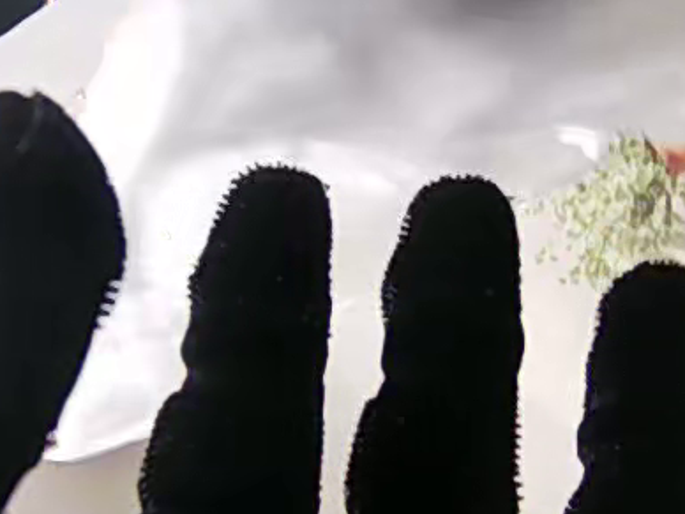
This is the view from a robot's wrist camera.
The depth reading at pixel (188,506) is 10.6 centimetres.
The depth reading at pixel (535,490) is 72.0 centimetres.
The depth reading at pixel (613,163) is 80.4 centimetres.
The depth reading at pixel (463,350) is 12.1 centimetres.
